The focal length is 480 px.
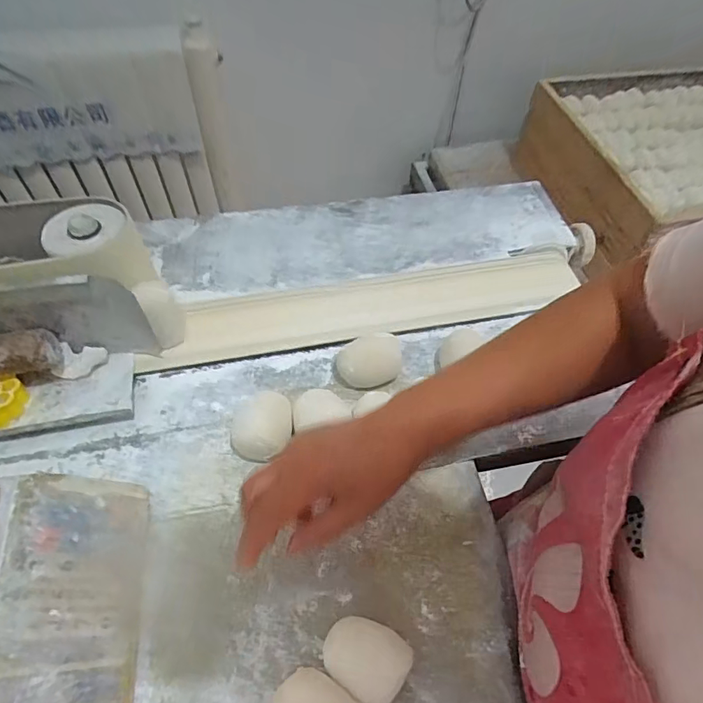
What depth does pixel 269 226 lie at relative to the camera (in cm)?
65.0

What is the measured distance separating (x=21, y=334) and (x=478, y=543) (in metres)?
0.44

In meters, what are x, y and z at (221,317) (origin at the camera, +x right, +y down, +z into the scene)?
(-0.142, -0.034, 0.542)

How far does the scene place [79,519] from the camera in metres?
0.36

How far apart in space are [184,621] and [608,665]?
300mm

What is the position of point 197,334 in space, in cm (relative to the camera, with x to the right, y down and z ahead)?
(-16.4, -1.5, 52.4)

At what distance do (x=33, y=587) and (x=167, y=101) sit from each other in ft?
3.36

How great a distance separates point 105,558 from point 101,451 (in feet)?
0.38

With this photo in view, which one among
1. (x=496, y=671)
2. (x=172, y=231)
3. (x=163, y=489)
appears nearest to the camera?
(x=496, y=671)

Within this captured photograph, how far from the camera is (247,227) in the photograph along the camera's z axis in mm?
646

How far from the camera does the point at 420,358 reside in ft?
1.69

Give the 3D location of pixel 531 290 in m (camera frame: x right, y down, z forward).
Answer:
(0.209, -0.068, 0.555)

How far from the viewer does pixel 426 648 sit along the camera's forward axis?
1.127 ft

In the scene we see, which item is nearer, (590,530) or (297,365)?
(590,530)

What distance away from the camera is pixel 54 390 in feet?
1.56

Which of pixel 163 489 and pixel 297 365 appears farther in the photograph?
pixel 297 365

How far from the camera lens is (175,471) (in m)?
0.43

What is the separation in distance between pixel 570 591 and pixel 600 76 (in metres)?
1.37

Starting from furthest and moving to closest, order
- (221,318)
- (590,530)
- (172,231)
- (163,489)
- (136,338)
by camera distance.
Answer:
(172,231) → (221,318) → (136,338) → (163,489) → (590,530)

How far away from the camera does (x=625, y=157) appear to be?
1.09 meters

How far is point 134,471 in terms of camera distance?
1.424ft

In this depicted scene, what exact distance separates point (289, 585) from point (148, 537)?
0.411 ft

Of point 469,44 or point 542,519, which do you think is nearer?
point 542,519
